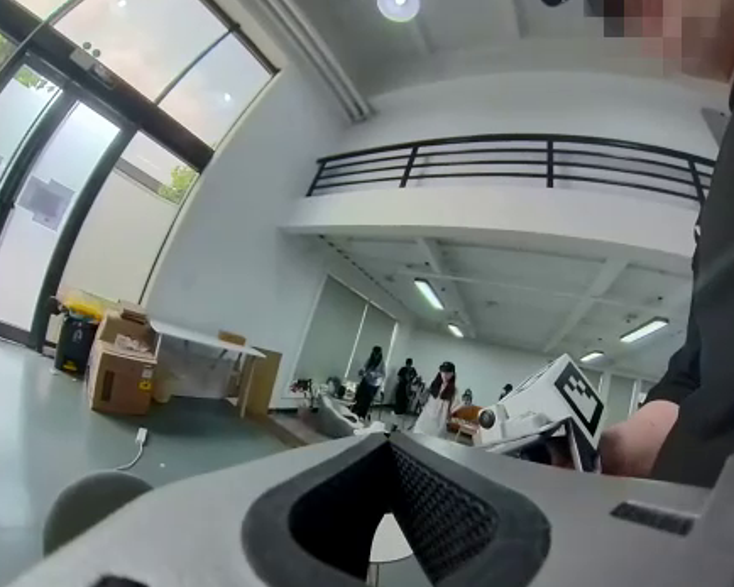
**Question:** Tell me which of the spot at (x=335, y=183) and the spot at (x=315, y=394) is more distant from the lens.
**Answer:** Looks like the spot at (x=315, y=394).

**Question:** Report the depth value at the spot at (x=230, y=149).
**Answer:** The camera is 2.63 m from the spot at (x=230, y=149).

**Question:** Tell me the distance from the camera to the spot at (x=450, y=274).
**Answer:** 3.40 m, roughly.

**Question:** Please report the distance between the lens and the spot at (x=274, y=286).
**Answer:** It's about 3.42 m away.

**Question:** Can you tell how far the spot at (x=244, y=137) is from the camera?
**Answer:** Roughly 2.72 m from the viewpoint.

